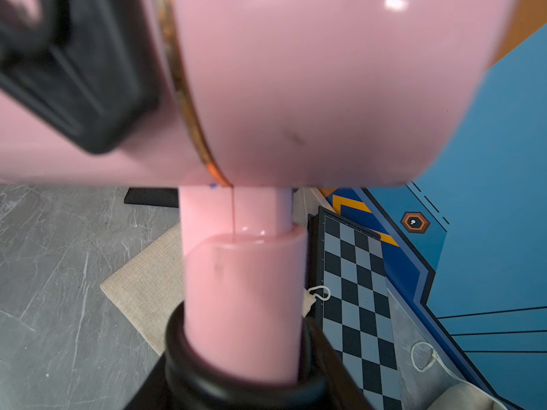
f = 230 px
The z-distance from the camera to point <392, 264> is 54.5 cm.
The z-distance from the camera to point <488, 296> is 45.3 cm.
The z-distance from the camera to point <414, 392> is 43.9 cm.
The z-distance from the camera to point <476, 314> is 47.7 cm.
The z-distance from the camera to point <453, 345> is 53.2 cm.
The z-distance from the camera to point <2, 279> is 23.5 cm.
